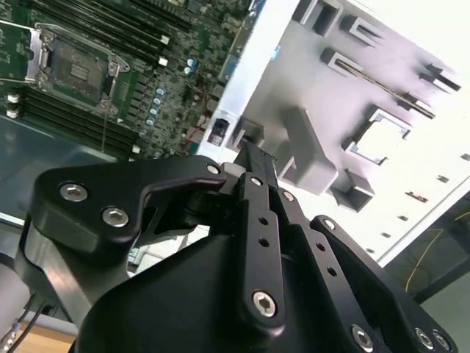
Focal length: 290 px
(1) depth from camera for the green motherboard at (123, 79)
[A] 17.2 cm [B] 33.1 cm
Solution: B
